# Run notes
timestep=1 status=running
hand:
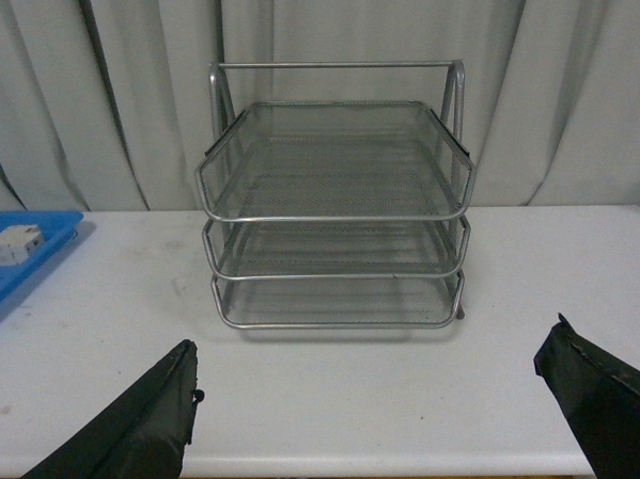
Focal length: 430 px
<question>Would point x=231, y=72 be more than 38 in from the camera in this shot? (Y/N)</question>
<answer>N</answer>
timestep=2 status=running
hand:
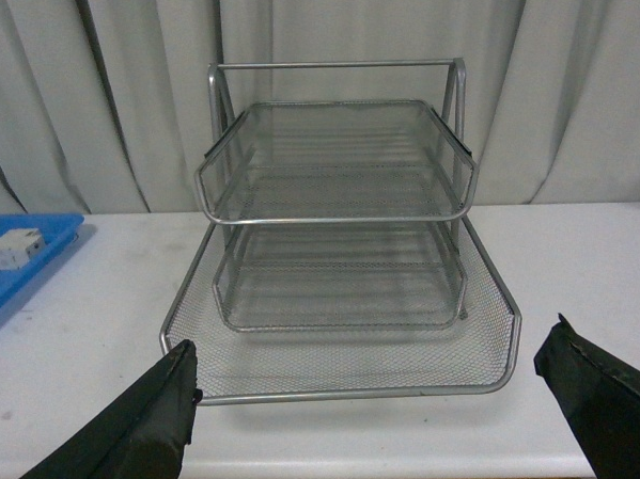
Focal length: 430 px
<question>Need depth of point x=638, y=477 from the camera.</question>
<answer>I'd estimate 2.9 in.</answer>
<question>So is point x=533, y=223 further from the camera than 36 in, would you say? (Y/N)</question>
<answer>N</answer>
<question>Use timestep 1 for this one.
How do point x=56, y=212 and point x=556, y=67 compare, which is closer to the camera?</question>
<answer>Point x=556, y=67, it seems.</answer>
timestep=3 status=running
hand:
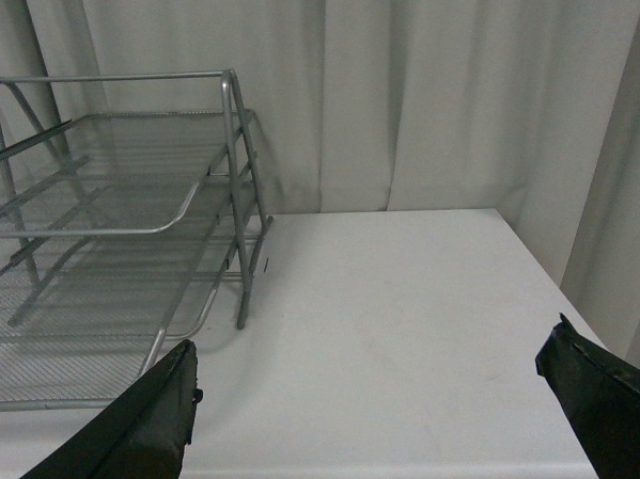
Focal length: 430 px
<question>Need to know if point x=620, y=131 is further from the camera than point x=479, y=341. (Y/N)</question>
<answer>Y</answer>
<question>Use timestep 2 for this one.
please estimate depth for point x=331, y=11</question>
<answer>The camera is 23.1 in from point x=331, y=11.</answer>
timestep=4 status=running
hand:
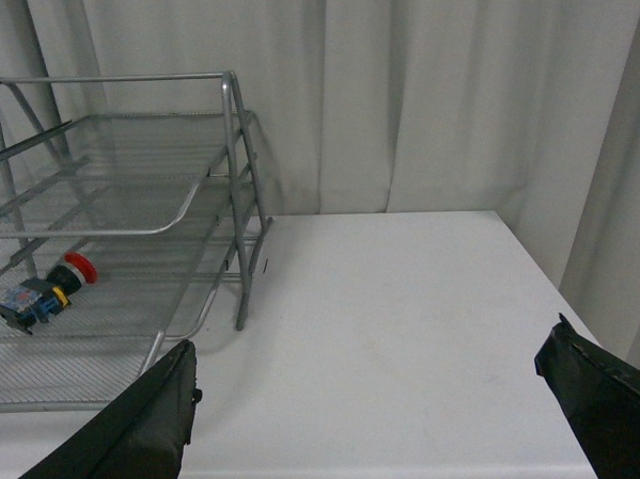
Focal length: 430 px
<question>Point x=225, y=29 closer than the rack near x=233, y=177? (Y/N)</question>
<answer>N</answer>
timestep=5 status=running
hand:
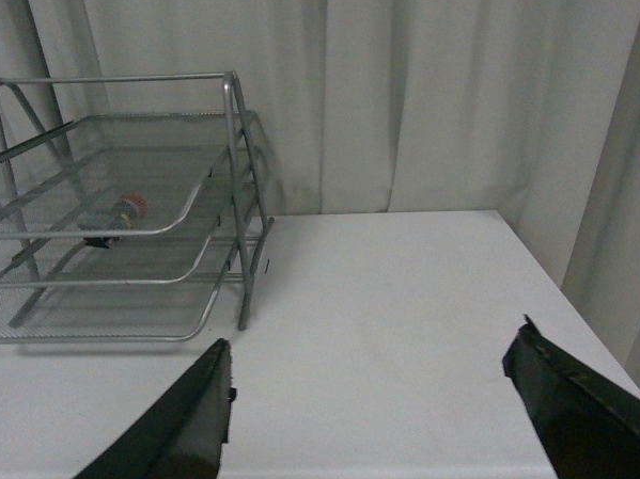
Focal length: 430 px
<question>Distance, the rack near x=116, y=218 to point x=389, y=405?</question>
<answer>It comes to 13.1 in.</answer>
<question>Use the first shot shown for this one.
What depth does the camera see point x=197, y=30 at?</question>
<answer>About 22.8 in from the camera.</answer>
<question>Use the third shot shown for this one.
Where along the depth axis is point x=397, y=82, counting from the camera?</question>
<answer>Depth: 25.2 in.</answer>
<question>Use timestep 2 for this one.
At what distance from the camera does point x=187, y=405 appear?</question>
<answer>Close to 3.6 in.</answer>
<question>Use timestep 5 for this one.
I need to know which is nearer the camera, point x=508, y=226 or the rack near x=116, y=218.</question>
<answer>The rack near x=116, y=218.</answer>
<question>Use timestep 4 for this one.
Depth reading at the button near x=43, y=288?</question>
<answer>I'd say 18.5 in.</answer>
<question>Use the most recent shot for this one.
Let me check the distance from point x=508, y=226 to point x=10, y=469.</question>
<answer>I get 27.9 in.</answer>
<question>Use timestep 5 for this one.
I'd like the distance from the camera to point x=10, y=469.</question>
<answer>14.3 in from the camera.</answer>
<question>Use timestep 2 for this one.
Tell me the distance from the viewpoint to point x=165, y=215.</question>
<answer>Approximately 30.4 in.</answer>
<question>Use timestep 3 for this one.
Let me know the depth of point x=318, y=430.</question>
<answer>Around 15.1 in.</answer>
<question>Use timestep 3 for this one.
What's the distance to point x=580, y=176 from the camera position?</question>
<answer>The camera is 26.1 in from point x=580, y=176.</answer>
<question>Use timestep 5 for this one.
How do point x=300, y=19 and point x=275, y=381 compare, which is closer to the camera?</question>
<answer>It's point x=275, y=381.</answer>
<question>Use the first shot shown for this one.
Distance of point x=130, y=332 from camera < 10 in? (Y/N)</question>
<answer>N</answer>
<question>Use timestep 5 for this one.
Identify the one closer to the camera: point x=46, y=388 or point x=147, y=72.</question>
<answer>It's point x=46, y=388.</answer>
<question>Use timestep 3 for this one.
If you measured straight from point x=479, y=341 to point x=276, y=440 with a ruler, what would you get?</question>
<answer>Somewhere around 9.8 in.</answer>
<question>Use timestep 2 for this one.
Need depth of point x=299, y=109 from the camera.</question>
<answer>Roughly 26.1 in.</answer>
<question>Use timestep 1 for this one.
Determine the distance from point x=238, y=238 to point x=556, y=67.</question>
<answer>Best guess: 20.4 in.</answer>
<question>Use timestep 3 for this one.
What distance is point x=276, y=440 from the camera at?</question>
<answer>Close to 14.8 in.</answer>
